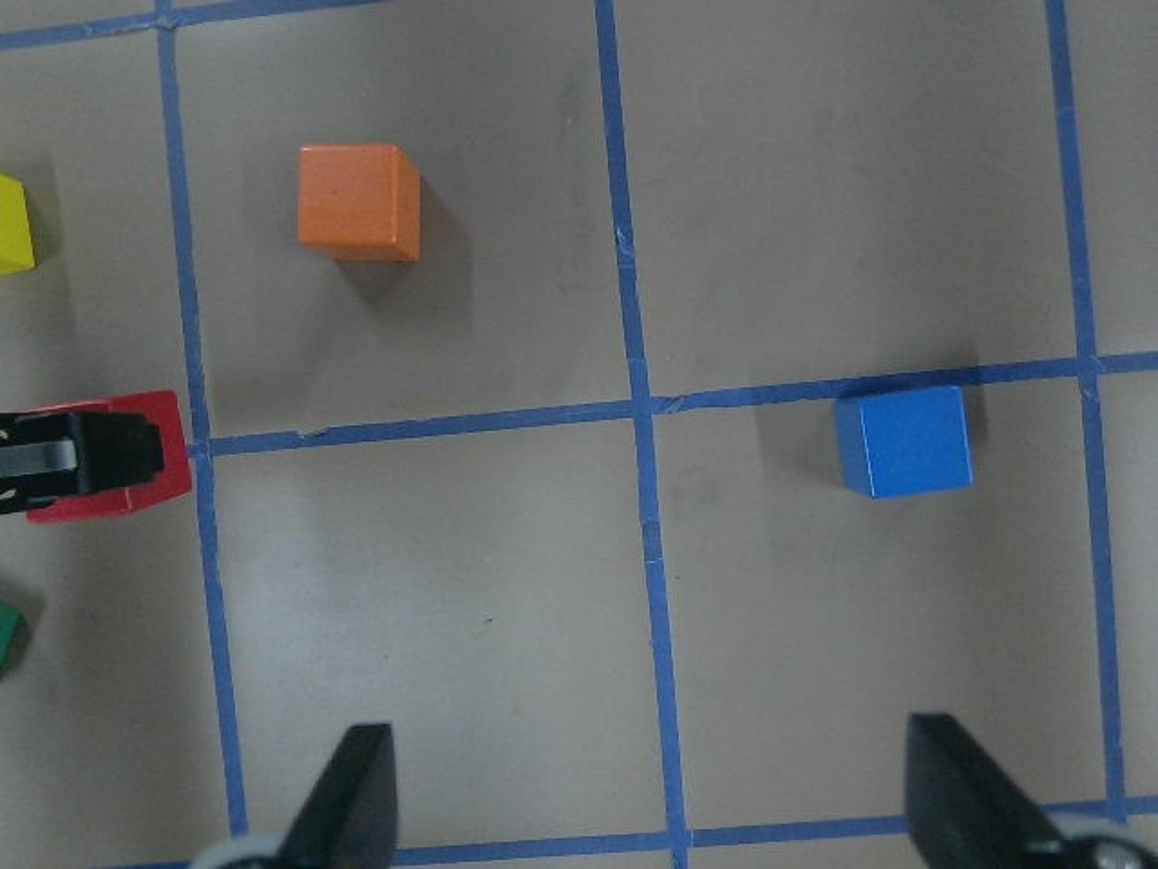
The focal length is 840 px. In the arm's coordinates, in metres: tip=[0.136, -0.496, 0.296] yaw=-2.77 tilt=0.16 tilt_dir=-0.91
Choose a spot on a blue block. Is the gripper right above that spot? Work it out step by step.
Blue block: at (901, 439)
Spot straight below the gripper: (633, 560)
Gap right in the picture ≈ 0.130 m
Gap up in the picture ≈ 0.061 m
Picture right, in the arm's axes = (cos(yaw), sin(yaw)) = (cos(-2.77), sin(-2.77)) = (-0.932, -0.363)
Picture up, in the arm's axes = (-sin(yaw), cos(yaw)) = (0.363, -0.932)
Move = gap right × picture right + gap up × picture up = 0.130 × (-0.932, -0.363) + 0.061 × (0.363, -0.932) = (-0.099, -0.104) m
Goal = tip + move = (0.136, -0.496) + (-0.099, -0.104) = (0.037, -0.600) m
Distance to move = √((-0.099)² + (-0.104)²) = 0.144 m
Lined up (within 0.02 m)? 0.144 ≥ 0.02, so no
